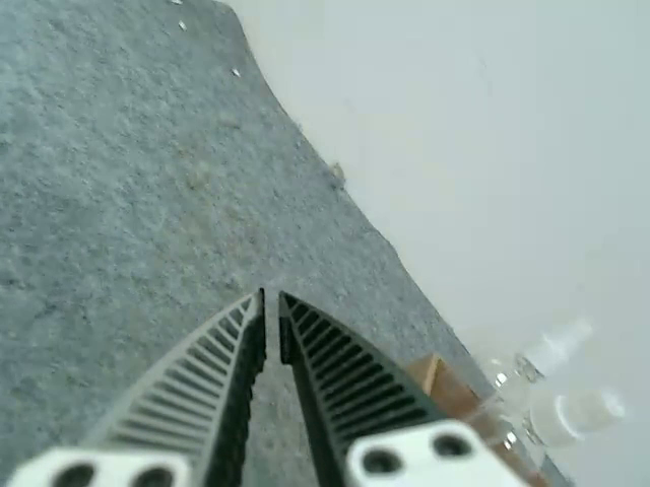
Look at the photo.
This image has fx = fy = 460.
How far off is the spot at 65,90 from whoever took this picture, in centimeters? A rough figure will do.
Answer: 28 cm
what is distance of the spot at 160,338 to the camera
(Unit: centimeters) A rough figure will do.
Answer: 23 cm
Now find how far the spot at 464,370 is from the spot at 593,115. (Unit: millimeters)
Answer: 253 mm
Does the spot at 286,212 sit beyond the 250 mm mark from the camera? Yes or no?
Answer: Yes
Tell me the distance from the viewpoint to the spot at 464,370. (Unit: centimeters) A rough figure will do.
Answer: 44 cm
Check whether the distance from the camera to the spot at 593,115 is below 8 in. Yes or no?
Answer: No
